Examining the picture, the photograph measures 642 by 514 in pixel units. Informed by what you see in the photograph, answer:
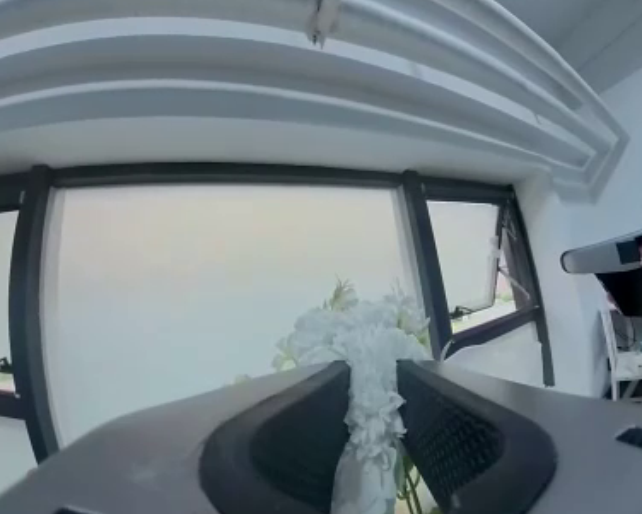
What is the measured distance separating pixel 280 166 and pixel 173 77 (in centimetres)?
50.7

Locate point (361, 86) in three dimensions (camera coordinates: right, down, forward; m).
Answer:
(0.135, -0.650, 0.850)

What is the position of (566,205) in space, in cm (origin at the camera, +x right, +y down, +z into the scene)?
(158.9, -31.5, 120.7)

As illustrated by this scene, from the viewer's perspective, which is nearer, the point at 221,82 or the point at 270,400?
the point at 270,400

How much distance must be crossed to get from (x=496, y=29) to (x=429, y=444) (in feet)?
3.716

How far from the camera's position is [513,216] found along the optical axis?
138.6 cm

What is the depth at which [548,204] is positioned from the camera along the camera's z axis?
3.881 feet

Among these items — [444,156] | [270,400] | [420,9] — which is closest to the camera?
[270,400]

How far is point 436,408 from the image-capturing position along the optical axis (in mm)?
78

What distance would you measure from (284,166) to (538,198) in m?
1.533

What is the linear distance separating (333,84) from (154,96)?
1.982ft

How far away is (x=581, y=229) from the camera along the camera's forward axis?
49.03 inches

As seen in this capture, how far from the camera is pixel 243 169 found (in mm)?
973

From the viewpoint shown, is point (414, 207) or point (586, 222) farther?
point (586, 222)

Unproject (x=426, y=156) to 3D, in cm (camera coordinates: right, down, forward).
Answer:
(46.5, -45.5, 103.8)

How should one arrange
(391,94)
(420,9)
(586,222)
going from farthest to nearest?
(586,222)
(391,94)
(420,9)

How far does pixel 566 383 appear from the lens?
1099 mm

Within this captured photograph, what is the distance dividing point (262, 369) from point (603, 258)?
3.287ft

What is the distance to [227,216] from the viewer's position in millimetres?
991

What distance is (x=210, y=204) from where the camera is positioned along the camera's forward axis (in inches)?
38.52

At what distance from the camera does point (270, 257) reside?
3.333 feet

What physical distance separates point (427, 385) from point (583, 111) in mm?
2314

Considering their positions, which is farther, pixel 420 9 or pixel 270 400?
pixel 420 9
